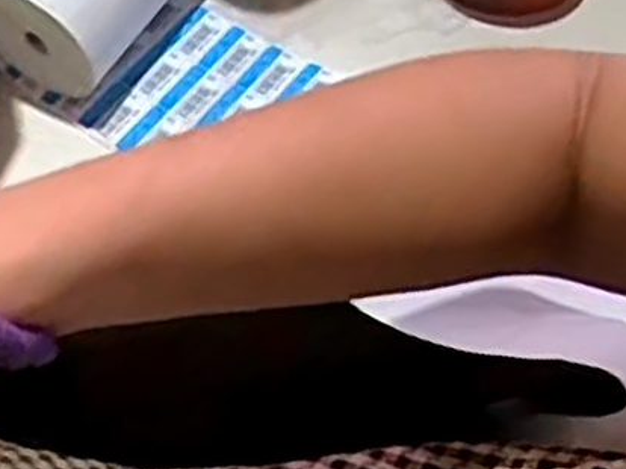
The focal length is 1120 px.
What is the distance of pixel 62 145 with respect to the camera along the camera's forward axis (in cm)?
60.1

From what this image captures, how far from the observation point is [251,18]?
2.112ft

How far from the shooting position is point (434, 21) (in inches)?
25.62

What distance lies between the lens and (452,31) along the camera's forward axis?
0.649 m

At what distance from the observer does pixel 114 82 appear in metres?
0.619

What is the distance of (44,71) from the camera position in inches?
23.72

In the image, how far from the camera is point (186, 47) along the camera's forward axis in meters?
0.634

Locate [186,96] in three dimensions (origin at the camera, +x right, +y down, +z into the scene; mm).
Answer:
(-70, -77, 617)

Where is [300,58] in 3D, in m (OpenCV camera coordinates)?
(-0.007, -0.099, 0.627)

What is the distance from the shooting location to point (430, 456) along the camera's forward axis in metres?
0.521

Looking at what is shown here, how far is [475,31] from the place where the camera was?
65.1 cm

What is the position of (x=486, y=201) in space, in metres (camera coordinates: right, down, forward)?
(0.058, -0.011, 0.383)
